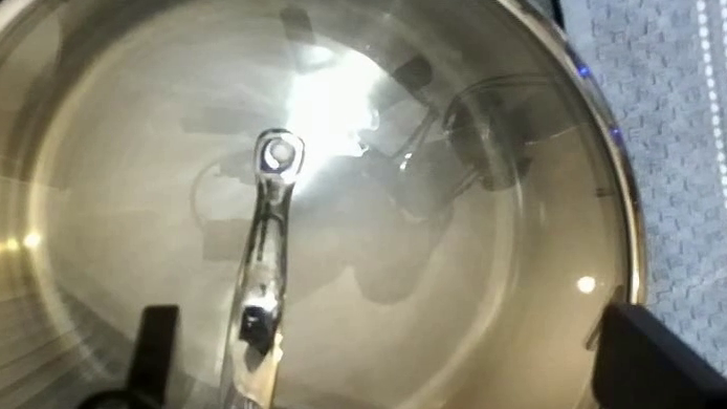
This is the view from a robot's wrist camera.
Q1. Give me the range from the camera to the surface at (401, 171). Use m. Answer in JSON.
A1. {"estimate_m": 0.369}

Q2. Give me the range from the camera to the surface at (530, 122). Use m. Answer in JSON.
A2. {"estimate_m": 0.317}

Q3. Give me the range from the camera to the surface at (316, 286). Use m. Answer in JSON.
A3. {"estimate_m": 0.376}

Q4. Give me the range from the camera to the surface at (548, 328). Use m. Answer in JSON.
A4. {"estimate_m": 0.329}

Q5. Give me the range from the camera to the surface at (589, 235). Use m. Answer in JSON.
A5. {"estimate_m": 0.294}

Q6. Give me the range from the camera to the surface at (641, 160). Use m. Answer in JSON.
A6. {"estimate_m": 0.373}

